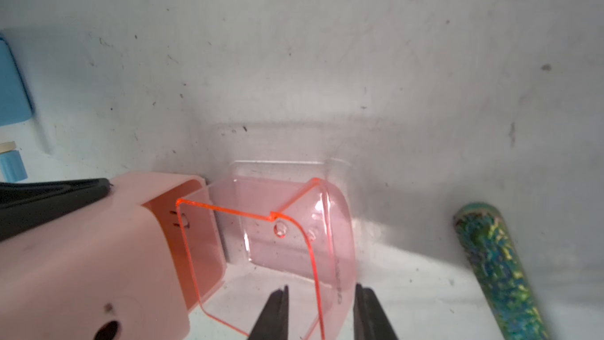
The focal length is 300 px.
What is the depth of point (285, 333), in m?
0.090
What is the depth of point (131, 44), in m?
0.140
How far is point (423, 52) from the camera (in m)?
0.089
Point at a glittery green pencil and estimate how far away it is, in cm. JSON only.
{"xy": [507, 284], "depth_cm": 9.3}
